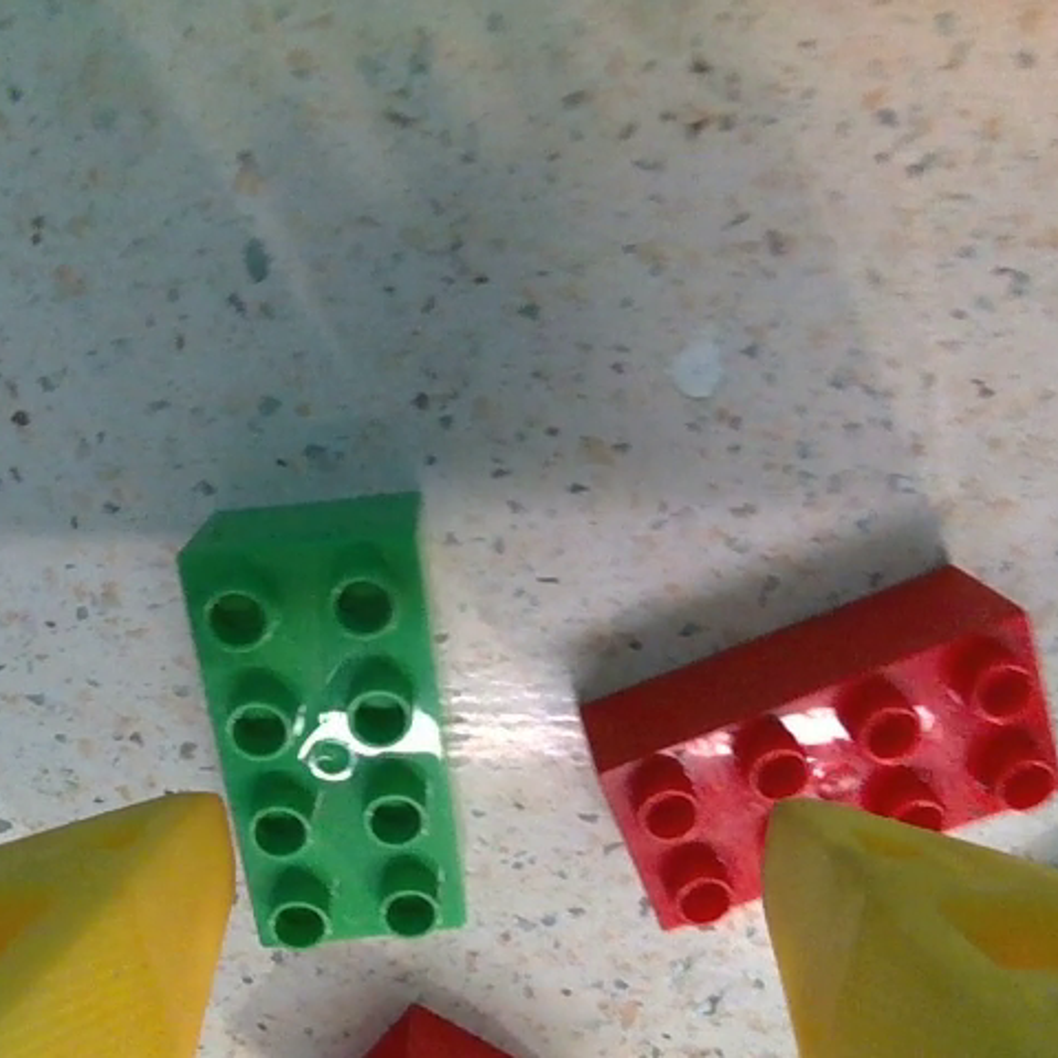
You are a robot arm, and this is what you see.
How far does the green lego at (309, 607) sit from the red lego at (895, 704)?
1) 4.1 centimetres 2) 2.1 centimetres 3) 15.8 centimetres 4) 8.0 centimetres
4
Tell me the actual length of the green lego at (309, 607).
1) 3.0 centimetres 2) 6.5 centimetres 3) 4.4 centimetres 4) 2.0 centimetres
2
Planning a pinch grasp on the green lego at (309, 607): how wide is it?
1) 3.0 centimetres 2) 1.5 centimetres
1
